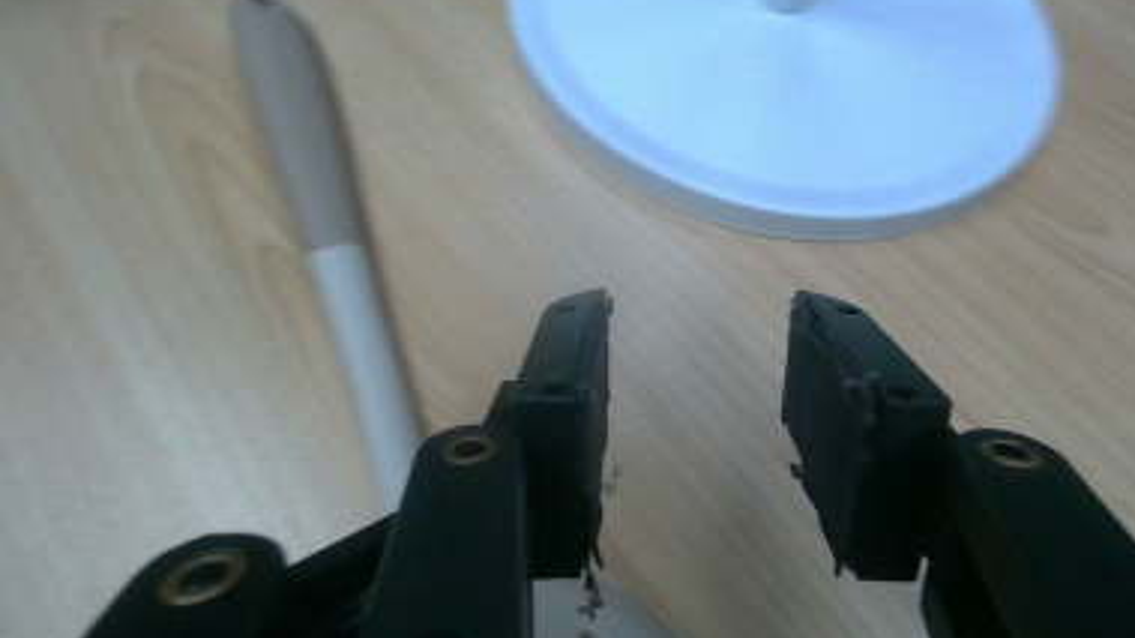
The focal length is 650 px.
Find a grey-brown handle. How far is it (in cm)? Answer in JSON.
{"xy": [280, 55], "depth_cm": 21.9}
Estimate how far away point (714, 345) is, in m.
0.19
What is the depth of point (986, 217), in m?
0.22
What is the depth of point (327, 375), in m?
0.17
